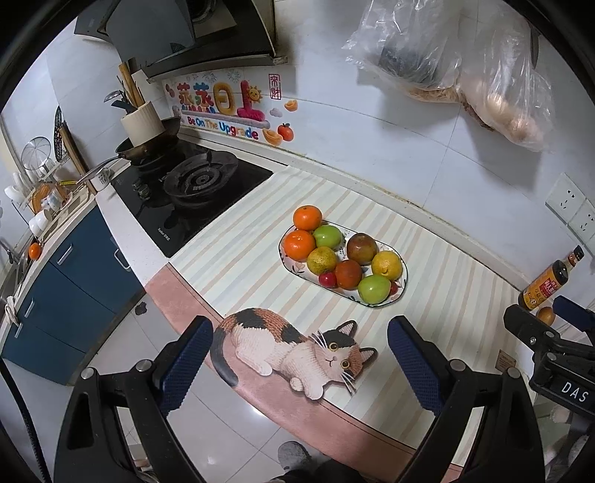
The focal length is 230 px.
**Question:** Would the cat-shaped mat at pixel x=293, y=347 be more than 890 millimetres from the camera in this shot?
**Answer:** no

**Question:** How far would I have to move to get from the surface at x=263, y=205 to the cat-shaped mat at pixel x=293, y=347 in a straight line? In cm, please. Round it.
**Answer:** 37

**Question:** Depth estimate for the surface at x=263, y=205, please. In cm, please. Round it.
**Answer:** 59

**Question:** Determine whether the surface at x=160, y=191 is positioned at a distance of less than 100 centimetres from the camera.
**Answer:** yes

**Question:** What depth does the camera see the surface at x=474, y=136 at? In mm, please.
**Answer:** 306

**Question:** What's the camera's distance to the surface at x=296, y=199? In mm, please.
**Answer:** 604

